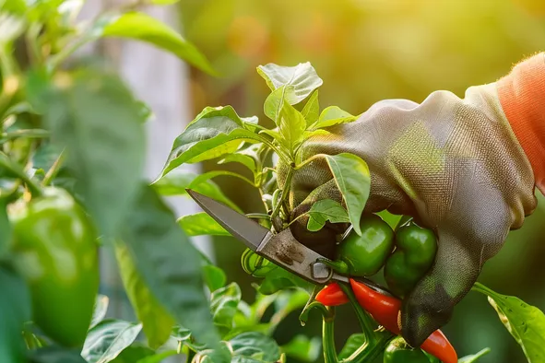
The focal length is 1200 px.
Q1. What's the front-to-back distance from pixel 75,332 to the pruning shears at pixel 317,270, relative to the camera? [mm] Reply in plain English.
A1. In this image, the pruning shears at pixel 317,270 is behind pixel 75,332 by roughly 171 mm.

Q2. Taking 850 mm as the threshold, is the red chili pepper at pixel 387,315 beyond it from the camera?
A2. No

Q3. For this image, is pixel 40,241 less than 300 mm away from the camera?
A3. No

